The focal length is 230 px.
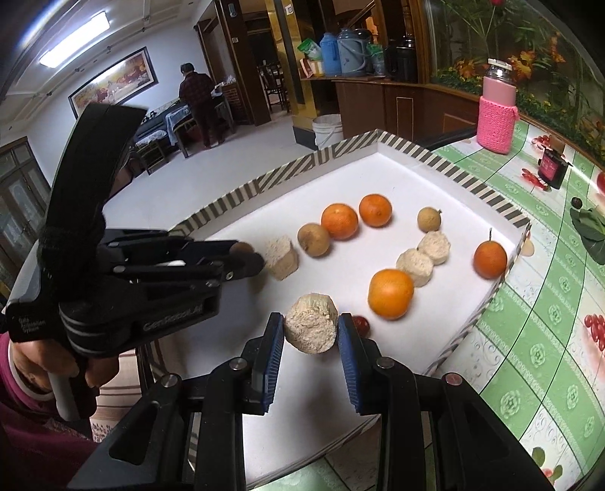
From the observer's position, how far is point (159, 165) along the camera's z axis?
3039mm

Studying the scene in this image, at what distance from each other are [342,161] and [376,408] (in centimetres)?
27.3

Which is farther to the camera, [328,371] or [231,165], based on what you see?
[231,165]

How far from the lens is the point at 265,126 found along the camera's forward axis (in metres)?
3.038

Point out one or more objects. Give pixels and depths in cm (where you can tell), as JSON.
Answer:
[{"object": "large orange", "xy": [390, 294], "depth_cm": 13.9}, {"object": "red date", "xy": [360, 323]}, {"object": "pale rough chunk", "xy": [310, 328], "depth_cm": 11.3}]

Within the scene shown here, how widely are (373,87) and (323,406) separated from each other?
150.5 cm

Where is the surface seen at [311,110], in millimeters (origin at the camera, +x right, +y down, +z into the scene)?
(28, -1348, 1794)

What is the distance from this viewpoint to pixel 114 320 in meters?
0.063

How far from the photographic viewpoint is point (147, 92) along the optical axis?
2709mm

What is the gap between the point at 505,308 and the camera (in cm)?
14.1

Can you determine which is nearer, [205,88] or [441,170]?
[441,170]

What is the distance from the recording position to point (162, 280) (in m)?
0.106

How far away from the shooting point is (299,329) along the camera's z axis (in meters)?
0.114

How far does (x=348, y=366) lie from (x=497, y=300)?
158 millimetres

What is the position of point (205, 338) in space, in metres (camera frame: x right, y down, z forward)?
(-0.084, 0.064, 0.168)

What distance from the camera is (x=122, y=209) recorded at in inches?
91.87

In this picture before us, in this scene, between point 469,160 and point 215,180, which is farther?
point 215,180

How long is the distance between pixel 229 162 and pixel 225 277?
2566 millimetres
